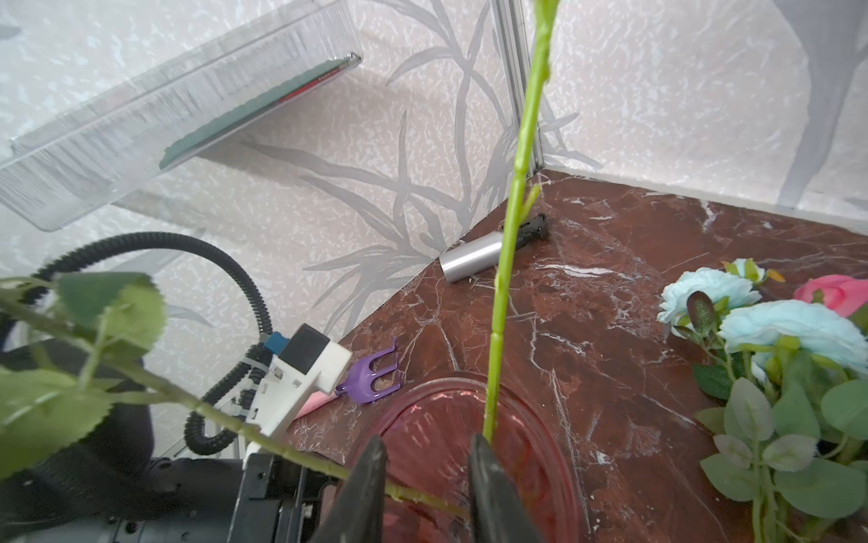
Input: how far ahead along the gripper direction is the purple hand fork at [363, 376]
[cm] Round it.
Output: ~28 cm
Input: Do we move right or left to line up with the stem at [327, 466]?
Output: left
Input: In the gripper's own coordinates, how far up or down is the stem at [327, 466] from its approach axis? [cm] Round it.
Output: 7 cm down
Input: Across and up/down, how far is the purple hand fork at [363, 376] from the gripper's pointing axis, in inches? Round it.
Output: 3 in to the left and 10 in down
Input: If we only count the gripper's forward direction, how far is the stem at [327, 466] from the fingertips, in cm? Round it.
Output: ~4 cm
